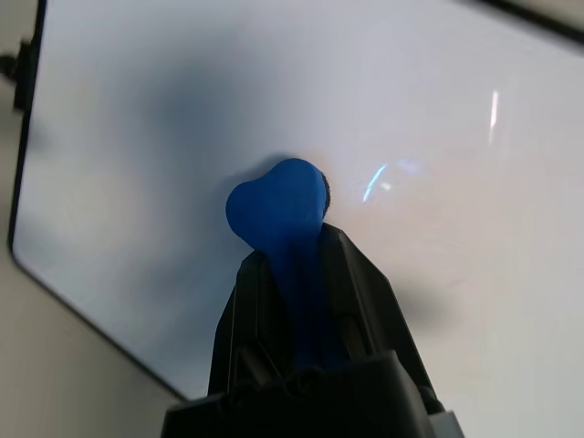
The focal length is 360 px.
the eraser at (275, 205)–the spot at pixel (521, 128) distance:
8.4cm
range to the eraser at (275, 205):
12.0cm
the spot at pixel (531, 155) range from camera:
11.8cm
camera range to the spot at pixel (488, 89):
11.4cm
depth reading for the spot at pixel (246, 367):
8.6cm
camera-nearest of the spot at pixel (427, 351) and the spot at pixel (521, 128):
the spot at pixel (521, 128)
